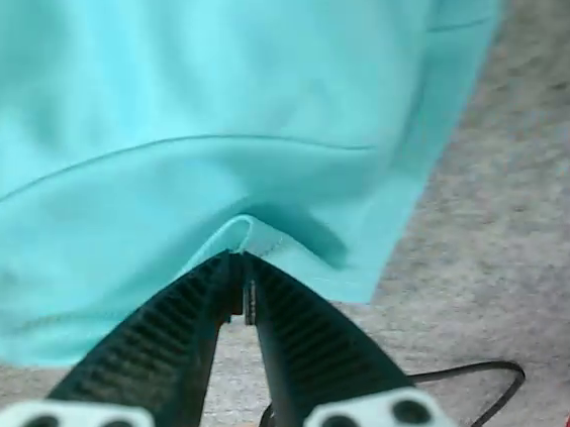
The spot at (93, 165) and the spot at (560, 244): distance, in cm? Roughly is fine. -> 15 cm.
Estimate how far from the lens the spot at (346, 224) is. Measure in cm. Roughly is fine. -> 13 cm.
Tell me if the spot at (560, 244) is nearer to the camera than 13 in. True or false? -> True.
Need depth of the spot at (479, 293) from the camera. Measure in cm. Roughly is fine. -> 17 cm.
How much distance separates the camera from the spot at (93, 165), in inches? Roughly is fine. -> 4 in.
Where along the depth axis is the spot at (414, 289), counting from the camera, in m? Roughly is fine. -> 0.17 m.
